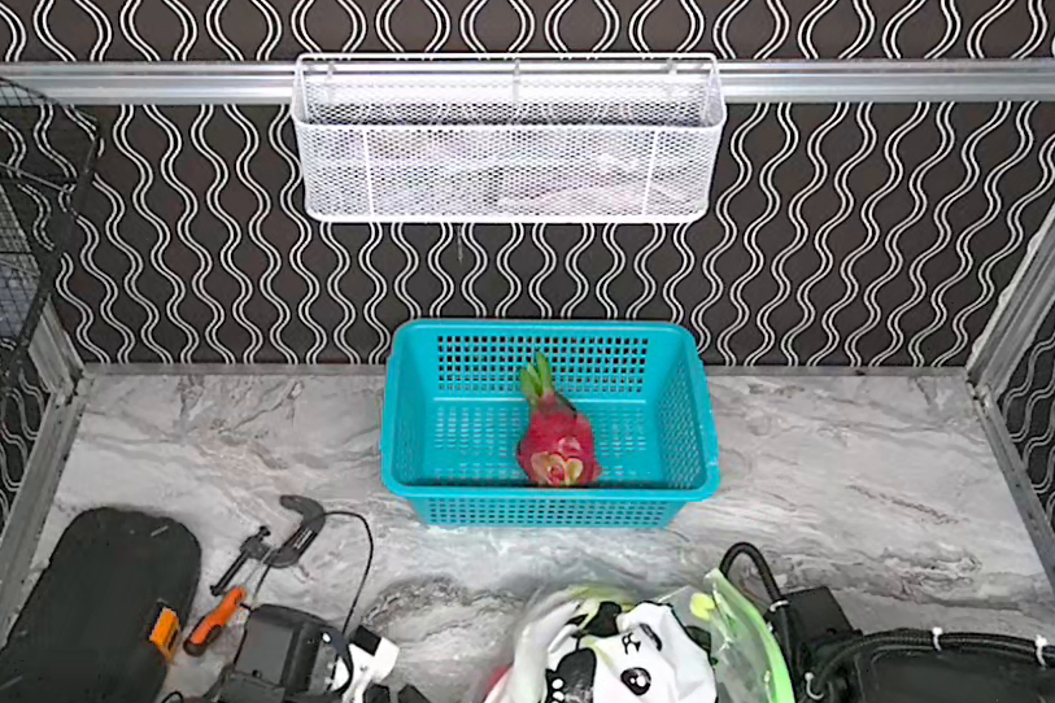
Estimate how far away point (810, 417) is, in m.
1.195
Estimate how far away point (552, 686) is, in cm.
80.3
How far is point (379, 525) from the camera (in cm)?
108.5
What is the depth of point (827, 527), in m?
1.090
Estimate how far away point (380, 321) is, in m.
1.224
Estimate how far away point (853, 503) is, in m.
1.106
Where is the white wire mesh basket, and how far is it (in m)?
(501, 143), 1.053 m
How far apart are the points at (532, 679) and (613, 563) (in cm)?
24.9
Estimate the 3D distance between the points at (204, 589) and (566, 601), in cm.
39.9
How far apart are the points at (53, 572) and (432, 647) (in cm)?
39.1
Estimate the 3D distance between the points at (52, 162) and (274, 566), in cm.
49.8
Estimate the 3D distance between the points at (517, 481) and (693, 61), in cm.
47.9
